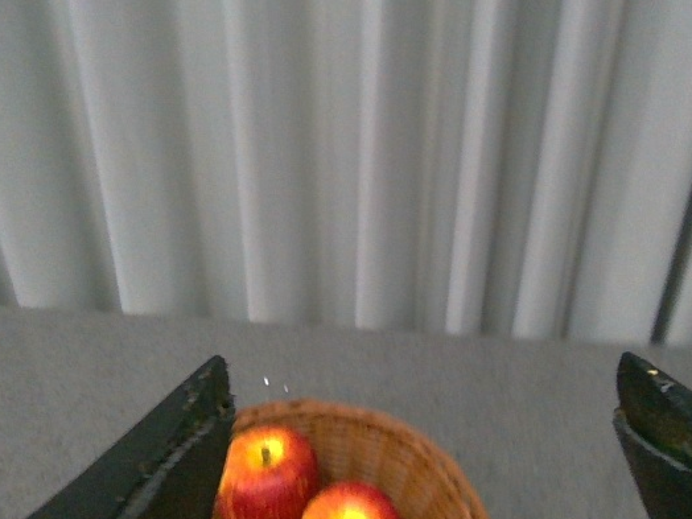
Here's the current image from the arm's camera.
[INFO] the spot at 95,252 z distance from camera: 28 inches.
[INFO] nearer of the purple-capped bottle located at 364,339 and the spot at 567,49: No purple-capped bottle visible.
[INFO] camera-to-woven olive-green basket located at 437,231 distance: Not visible.
